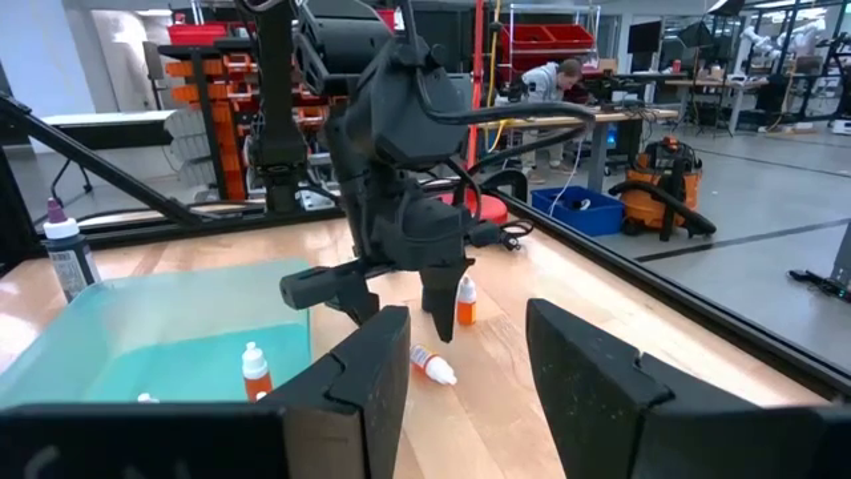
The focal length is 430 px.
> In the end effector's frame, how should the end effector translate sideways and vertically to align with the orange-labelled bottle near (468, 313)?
2.9 cm right, then 15.5 cm down
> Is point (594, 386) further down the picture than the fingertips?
yes
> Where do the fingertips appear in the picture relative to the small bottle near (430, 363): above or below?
above
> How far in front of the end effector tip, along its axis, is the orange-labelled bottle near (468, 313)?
27.1 cm
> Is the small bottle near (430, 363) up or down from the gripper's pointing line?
down
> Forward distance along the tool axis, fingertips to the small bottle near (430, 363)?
19.5 cm
